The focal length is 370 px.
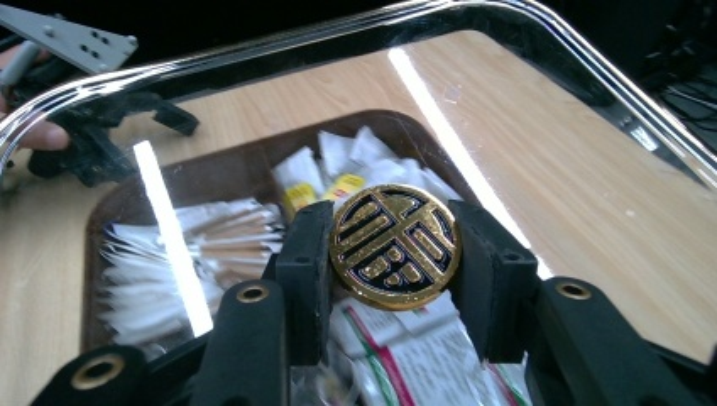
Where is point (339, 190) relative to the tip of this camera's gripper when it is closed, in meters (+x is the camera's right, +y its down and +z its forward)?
(-0.023, -0.019, 0.170)

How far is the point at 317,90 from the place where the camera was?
0.444m

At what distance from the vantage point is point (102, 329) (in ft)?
0.673

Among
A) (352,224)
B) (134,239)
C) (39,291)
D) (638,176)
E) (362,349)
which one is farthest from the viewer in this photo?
(638,176)

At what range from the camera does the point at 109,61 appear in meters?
0.271

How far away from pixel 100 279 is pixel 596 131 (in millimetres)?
468

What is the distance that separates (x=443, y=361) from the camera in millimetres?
196

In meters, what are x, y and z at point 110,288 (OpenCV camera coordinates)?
(-0.151, 0.052, 0.223)

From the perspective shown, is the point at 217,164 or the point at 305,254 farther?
the point at 217,164

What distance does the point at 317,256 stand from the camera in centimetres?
7.5

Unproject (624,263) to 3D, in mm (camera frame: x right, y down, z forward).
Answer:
(215, 47, 292)

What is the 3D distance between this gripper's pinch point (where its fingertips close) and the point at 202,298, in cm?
15.5

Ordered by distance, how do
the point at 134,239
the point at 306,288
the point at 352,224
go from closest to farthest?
the point at 306,288, the point at 352,224, the point at 134,239

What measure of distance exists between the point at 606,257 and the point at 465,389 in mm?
188

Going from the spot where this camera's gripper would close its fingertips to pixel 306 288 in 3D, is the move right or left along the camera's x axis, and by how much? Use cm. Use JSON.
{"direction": "left", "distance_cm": 1.9}

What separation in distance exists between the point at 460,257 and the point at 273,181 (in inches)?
9.39

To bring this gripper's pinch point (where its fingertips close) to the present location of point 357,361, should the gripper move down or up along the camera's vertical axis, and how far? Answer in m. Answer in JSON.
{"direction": "down", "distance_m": 0.079}

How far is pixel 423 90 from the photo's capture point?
0.443m

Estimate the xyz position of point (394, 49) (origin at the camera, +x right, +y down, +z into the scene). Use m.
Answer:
(0.052, -0.211, 0.501)

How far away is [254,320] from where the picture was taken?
6.1cm

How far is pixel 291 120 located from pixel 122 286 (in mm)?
243

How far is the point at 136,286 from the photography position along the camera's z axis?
22.4 centimetres

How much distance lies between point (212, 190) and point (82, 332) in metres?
0.129

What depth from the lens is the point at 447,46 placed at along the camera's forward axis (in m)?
0.507

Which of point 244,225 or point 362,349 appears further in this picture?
point 244,225

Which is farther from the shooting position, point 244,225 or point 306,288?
point 244,225
